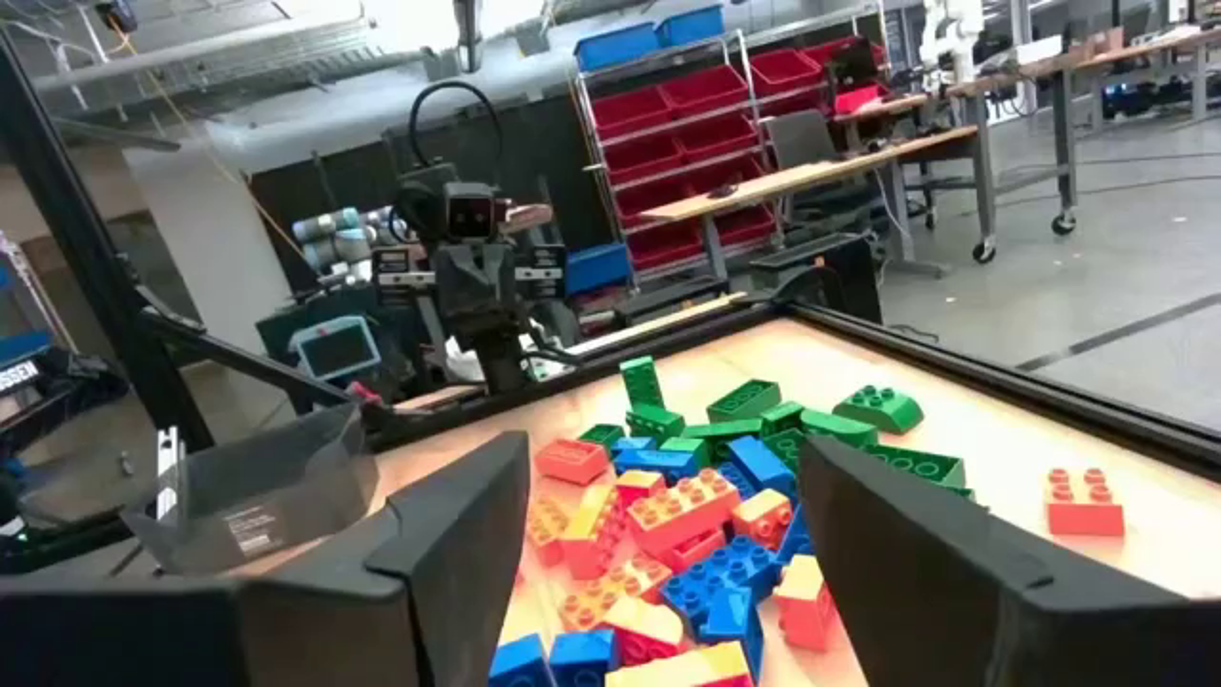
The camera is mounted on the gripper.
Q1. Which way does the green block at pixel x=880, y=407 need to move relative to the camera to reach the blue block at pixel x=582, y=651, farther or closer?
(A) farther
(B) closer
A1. (B) closer

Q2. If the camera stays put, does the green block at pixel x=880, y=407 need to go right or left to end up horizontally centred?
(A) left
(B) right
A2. (A) left

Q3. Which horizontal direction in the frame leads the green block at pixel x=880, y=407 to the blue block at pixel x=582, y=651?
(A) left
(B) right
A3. (A) left

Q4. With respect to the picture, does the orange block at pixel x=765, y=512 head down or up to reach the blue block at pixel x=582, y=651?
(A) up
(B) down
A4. (B) down

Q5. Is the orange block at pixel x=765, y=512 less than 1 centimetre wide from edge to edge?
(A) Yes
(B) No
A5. (B) No

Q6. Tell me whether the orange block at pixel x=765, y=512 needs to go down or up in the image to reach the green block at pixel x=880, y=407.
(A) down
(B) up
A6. (B) up

